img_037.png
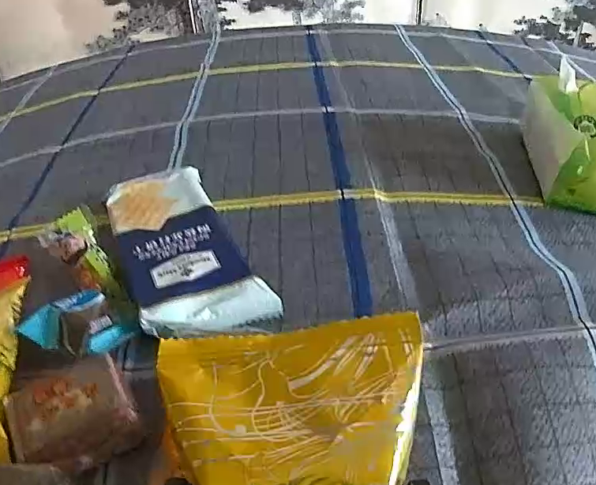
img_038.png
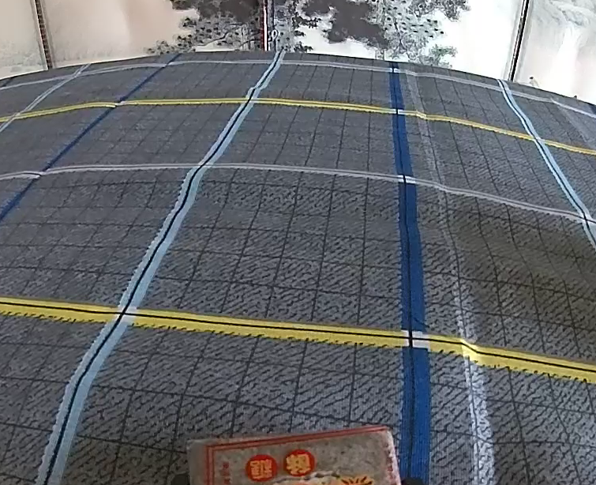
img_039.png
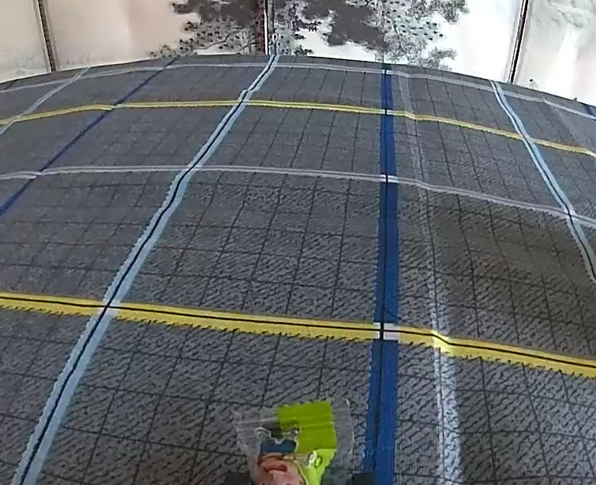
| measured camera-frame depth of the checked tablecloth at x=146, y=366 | 153 millimetres |
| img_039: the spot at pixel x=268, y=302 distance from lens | 178 millimetres |
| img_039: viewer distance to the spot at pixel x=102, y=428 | 133 millimetres |
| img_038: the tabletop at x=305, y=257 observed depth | 196 millimetres |
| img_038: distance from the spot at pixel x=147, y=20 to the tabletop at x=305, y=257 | 877 millimetres |
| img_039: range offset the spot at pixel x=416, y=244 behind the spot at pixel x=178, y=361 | 54 millimetres |
